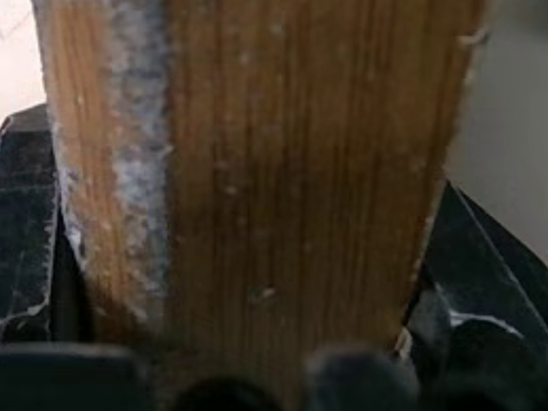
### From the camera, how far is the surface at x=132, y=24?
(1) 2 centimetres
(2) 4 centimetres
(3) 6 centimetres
(3)

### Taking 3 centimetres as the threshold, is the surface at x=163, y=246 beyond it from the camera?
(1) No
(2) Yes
(2)

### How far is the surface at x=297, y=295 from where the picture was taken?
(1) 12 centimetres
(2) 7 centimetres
(2)

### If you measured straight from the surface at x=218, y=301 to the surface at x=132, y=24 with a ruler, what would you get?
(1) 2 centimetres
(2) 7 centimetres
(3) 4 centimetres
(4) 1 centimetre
(1)

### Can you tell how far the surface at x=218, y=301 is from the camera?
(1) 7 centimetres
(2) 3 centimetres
(1)

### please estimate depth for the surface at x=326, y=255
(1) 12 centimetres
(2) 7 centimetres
(2)

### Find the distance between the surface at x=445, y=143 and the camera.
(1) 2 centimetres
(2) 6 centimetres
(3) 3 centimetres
(2)

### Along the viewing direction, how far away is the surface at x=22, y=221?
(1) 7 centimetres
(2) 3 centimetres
(1)

